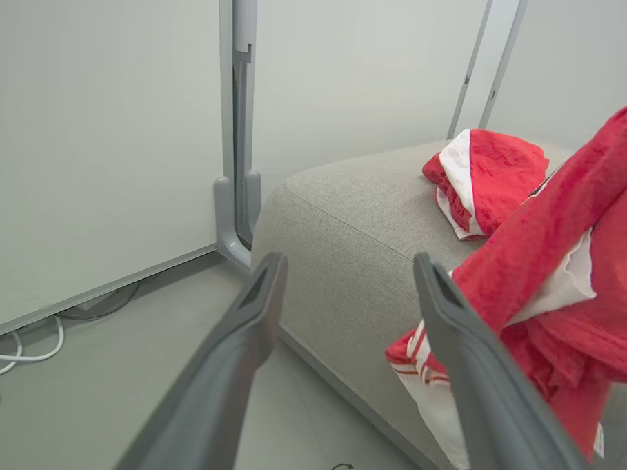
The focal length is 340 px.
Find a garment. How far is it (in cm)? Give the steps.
Location: (486, 171)
Endpoints: (442, 213), (523, 141)
Size in the image = √((523 - 442)² + (213 - 141)²) = 108 px
Actual size ≈ 12.7 cm
Distance = focal length · actual size / size in the image = 340 · 12.7 / 108 = 40.0 cm
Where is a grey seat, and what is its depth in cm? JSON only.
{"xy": [351, 218], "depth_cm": 44.1}
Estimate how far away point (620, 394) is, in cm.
28.2
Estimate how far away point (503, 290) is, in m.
0.20
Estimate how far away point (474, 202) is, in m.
0.36
